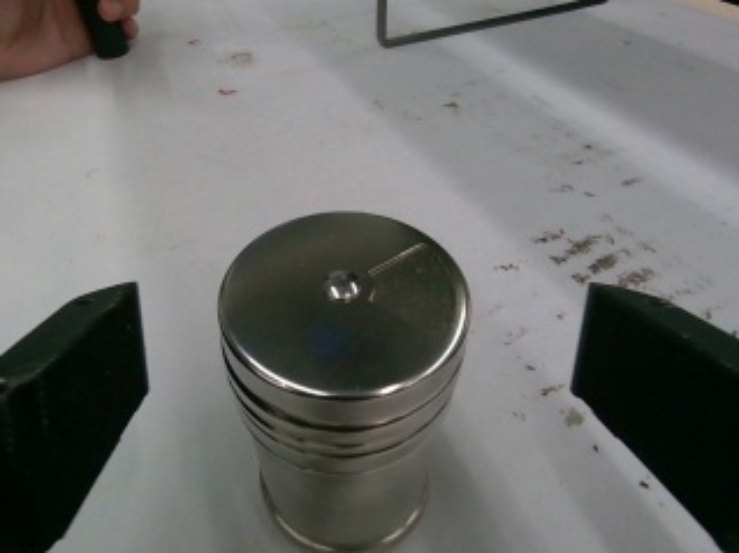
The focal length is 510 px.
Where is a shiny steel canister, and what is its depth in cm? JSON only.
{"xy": [344, 301], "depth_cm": 8.0}
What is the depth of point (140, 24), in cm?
42.2
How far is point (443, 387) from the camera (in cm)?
7.6
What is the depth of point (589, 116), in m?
0.271
